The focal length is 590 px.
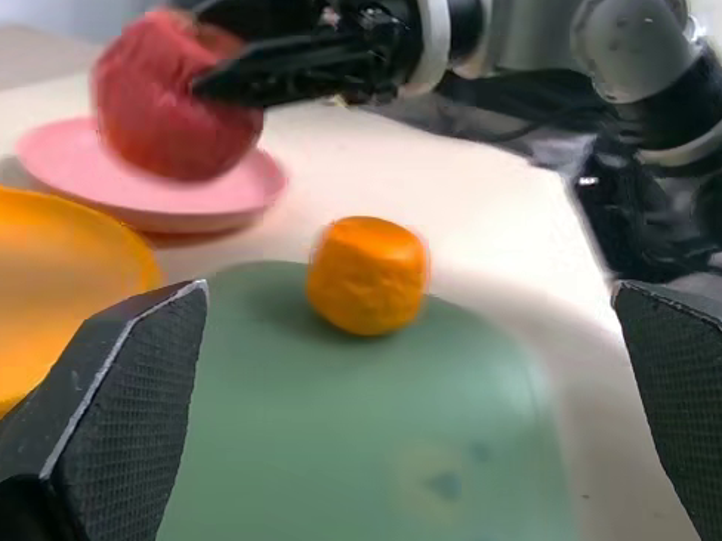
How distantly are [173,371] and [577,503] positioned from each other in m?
0.234

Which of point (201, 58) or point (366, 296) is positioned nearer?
point (201, 58)

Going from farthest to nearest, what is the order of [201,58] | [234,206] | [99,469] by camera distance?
[234,206] > [201,58] > [99,469]

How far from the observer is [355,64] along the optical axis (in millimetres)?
257

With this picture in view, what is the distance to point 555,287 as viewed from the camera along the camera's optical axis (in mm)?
456

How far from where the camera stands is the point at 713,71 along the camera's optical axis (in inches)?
11.31

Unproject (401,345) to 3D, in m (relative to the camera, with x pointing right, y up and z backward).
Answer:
(0.023, -0.043, -0.339)

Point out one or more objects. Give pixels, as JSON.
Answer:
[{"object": "pink plate", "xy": [151, 197]}]

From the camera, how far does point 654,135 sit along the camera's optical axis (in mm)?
308

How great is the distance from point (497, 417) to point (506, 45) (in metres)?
0.189

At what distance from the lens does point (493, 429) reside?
0.961ft

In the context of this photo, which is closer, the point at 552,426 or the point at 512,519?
the point at 512,519

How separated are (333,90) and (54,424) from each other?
8.84 inches

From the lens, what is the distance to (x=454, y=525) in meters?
0.237

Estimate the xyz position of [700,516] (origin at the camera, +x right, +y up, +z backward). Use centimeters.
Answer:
(4.5, -3.3, -7.8)

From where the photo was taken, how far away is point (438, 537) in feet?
0.757

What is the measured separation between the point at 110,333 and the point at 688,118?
312 mm

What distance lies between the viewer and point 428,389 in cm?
30.9
